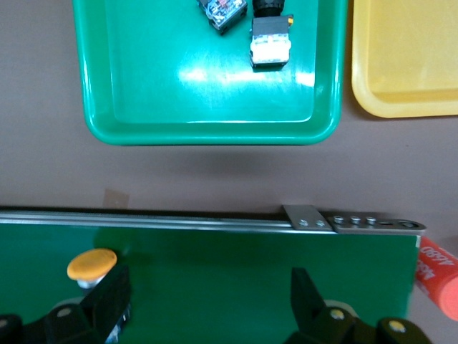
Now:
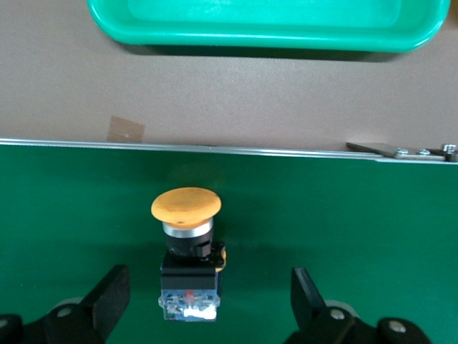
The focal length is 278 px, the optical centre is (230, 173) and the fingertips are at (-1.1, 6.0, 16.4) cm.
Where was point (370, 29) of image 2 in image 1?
[291, 124]
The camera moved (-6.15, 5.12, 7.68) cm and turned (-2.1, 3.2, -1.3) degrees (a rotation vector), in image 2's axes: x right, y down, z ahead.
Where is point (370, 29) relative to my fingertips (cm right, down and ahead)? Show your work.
Match in image 1: (291, 124)
Lens distortion: small
With the camera's turn undone = (291, 124) rotated by (2.1, -3.2, 1.3) degrees = (276, 115)
Disparity in x = 276 − 370 = -94 px
Pixels from centre = 276 − 230 = 46 px
Depth = (focal length × move right − pixels from centre × move ahead) ÷ disparity = (278 × (-6.15) − 46 × 7.68) ÷ (-94) = (-1709.7 − 353.28) ÷ (-94) = -2062.98 ÷ (-94) = 21.9 cm
Right of the camera = (x − centre x) × depth ÷ focal length = (370 − 230) × 21.9 ÷ 278 = 11.0 cm
Down from the camera = (y − centre y) × depth ÷ focal length = (29 − 173) × 21.9 ÷ 278 = -11.3 cm
Offset = (right, down, depth) − fingertips = (11.0, -11.3, 21.9) − (-1.1, 6.0, 16.4) = (12.1, -17.3, 5.5) cm
Would the fingertips close on that exact spot? no
